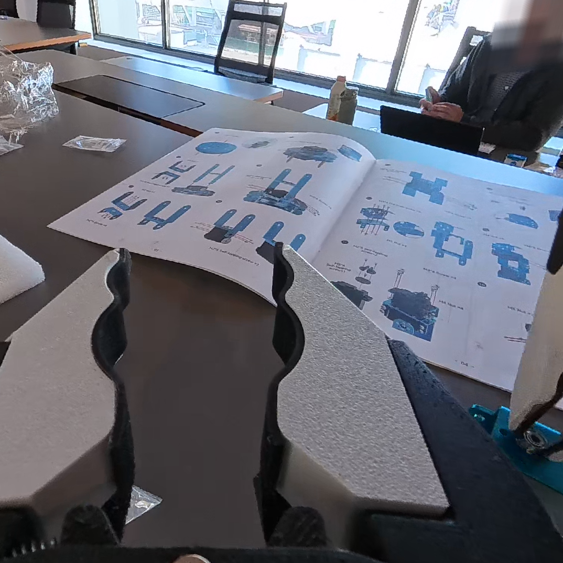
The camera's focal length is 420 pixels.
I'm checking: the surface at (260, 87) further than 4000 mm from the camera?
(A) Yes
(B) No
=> B
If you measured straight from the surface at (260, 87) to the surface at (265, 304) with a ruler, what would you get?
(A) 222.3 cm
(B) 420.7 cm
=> A
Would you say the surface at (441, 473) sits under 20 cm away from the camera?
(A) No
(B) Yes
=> B
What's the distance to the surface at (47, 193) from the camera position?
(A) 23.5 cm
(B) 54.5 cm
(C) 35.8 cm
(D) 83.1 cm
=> C
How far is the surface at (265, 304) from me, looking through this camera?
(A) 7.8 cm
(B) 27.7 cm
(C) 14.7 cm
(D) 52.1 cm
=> B
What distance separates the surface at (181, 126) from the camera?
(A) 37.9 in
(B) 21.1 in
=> B
